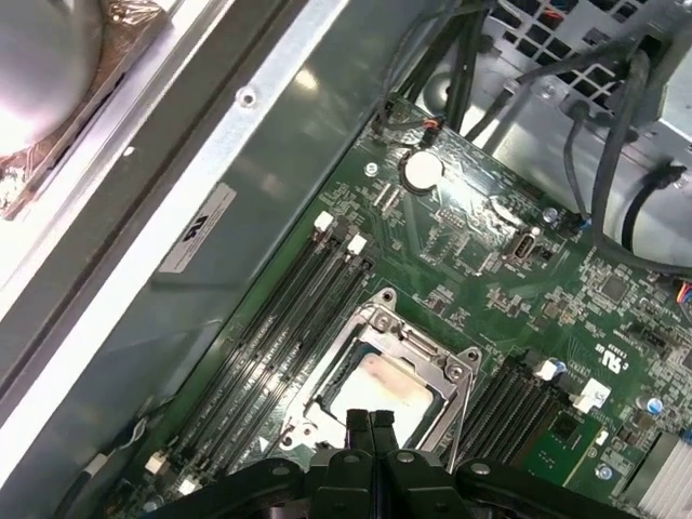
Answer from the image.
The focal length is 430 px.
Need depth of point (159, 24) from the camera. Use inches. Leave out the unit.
10.3
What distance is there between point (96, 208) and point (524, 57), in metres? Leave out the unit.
0.247
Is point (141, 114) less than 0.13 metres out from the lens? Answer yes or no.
No.
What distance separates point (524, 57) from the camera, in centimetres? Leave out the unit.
24.5
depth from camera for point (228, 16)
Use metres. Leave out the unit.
0.085
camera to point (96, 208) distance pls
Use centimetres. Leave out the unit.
8.3
